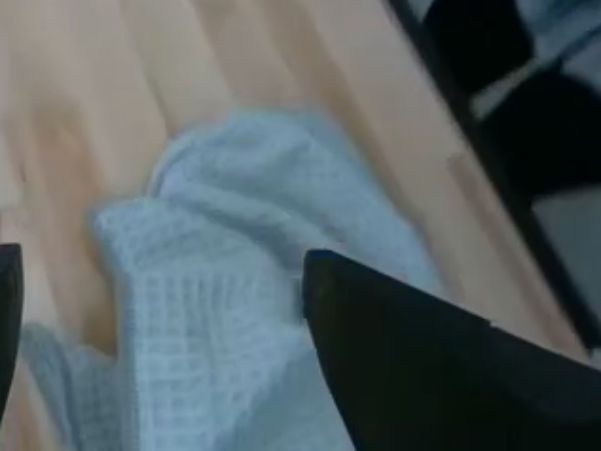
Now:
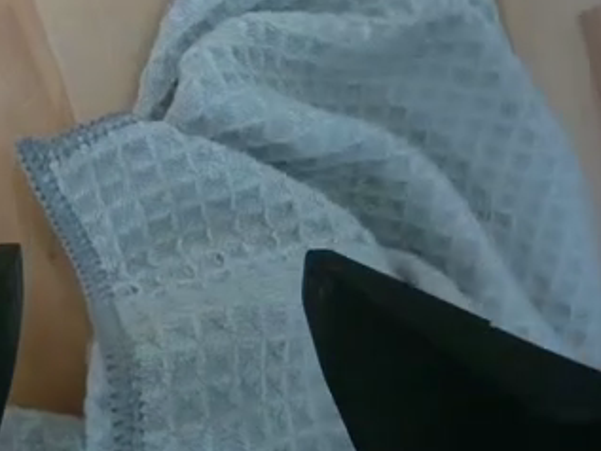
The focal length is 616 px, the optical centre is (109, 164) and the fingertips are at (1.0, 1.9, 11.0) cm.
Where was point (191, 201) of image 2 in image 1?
[169, 235]
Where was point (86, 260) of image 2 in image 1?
[116, 267]
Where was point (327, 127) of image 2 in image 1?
[243, 202]
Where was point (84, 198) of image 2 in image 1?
[114, 232]
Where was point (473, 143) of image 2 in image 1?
[335, 213]
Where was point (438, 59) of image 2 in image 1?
[302, 169]
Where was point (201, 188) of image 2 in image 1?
[174, 228]
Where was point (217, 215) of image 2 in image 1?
[183, 242]
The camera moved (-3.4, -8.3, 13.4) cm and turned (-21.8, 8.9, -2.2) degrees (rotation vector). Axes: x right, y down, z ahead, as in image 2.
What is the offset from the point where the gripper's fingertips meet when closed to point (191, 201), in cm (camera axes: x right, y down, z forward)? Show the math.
Same point in image 1: (169, 235)
Lens distortion: small
Without the rotation = (169, 235) rotated by (21.8, -8.9, 2.2) degrees = (74, -3)
Parallax in y = -3 - 201 = -204 px
Pixels from centre = -3 - 164 = -167 px
Depth = (focal length * move down - pixels from centre * move ahead) / parallax = (616 * (-8.3) - (-167) * 13.4) / (-204) = (-5112.8 - (-2237.8)) / (-204) = -2875 / (-204) = 14.1 cm
Right of the camera = (x - centre x) * depth / focal length = (191 - 109) * 14.1 / 616 = 1.9 cm
Down from the camera = (y - centre y) * depth / focal length = (201 - 164) * 14.1 / 616 = 0.8 cm
From the fingertips = (right, down, depth) - fingertips = (1.9, 0.8, 14.1) - (1.0, 1.9, 11.0) = (0.9, -1.1, 3.1) cm
Between the fingers? no
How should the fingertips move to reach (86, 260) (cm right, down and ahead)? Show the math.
Same point in image 1: (116, 267)
Lens distortion: small
Without the rotation = (116, 267) rotated by (21.8, -8.9, 2.2) degrees = (19, 27)
Parallax in y = 27 - 260 = -233 px
Pixels from centre = 27 - 164 = -137 px
Depth = (focal length * move down - pixels from centre * move ahead) / parallax = (616 * (-8.3) - (-137) * 13.4) / (-233) = (-5112.8 - (-1835.8)) / (-233) = -3277 / (-233) = 14.1 cm
Right of the camera = (x - centre x) * depth / focal length = (86 - 109) * 14.1 / 616 = -0.5 cm
Down from the camera = (y - centre y) * depth / focal length = (260 - 164) * 14.1 / 616 = 2.2 cm
From the fingertips = (right, down, depth) - fingertips = (-0.5, 2.2, 14.1) - (1.0, 1.9, 11.0) = (-1.5, 0.3, 3.1) cm
Between the fingers? no
